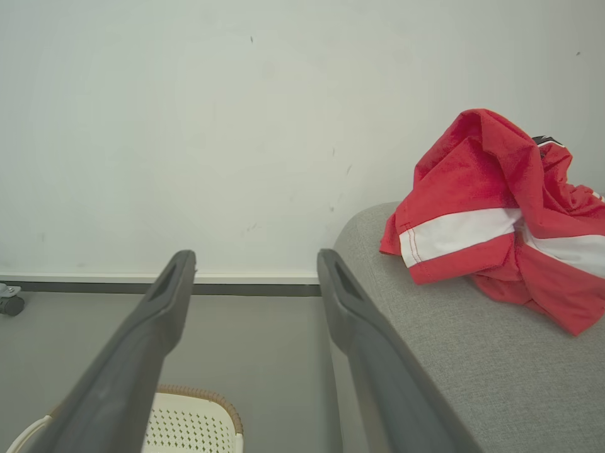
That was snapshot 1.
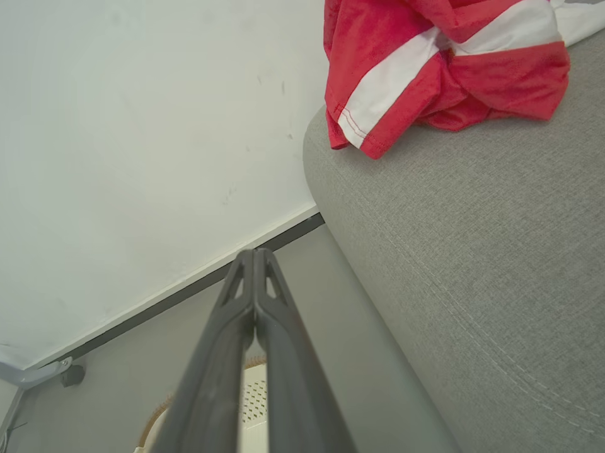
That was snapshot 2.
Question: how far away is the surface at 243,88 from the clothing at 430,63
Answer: 417 mm or so.

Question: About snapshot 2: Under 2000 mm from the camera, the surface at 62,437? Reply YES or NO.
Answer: YES.

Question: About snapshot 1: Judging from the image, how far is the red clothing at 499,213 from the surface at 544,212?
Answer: Roughly 34 mm.

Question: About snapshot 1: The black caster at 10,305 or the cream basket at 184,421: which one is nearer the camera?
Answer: The closer one is the cream basket.

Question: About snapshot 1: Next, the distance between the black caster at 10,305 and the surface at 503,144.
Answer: Roughly 1099 mm.

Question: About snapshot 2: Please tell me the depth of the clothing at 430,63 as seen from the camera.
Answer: Around 259 mm.

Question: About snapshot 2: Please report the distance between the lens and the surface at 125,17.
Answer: I'd say 484 mm.

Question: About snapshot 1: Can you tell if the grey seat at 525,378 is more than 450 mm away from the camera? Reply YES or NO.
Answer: NO.

